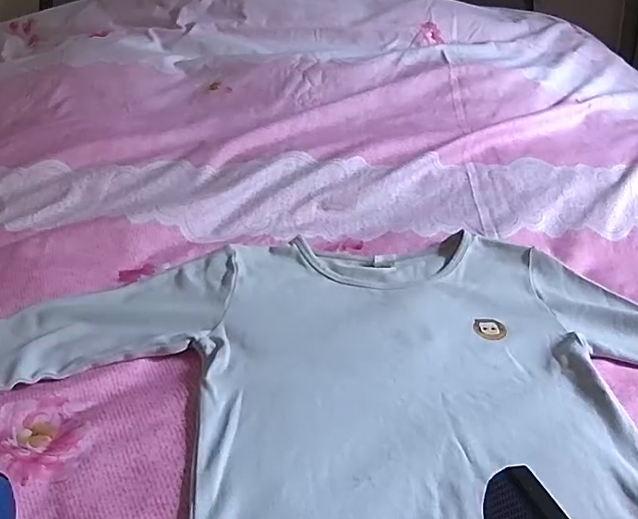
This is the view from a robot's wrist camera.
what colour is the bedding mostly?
It's mostly pink with some white bands.

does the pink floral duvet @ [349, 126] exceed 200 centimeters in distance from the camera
No

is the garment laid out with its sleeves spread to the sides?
Yes, both sleeves are spread out.

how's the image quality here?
Slightly soft, but clear enough.

